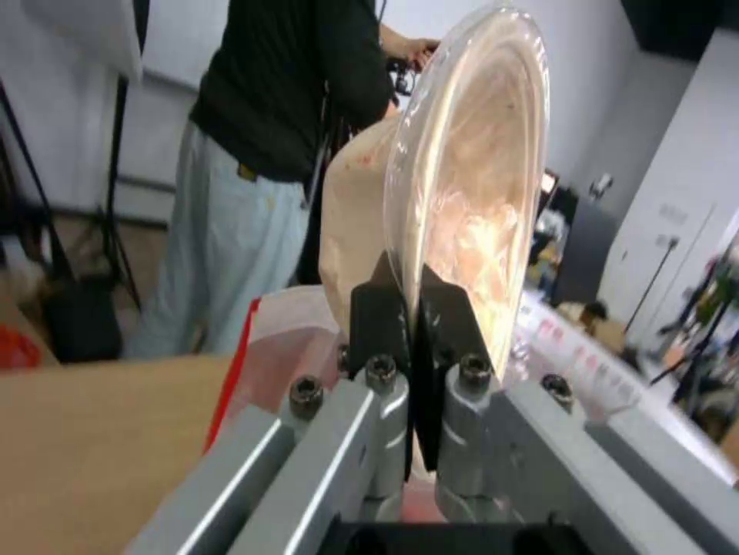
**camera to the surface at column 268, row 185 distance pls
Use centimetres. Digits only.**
98.3

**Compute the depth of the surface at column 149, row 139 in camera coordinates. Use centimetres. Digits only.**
231.8

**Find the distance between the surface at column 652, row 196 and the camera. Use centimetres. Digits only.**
421.1

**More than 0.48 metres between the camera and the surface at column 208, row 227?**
yes

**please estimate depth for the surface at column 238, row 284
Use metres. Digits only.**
1.069

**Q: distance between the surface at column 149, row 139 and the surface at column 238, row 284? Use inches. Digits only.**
68.1

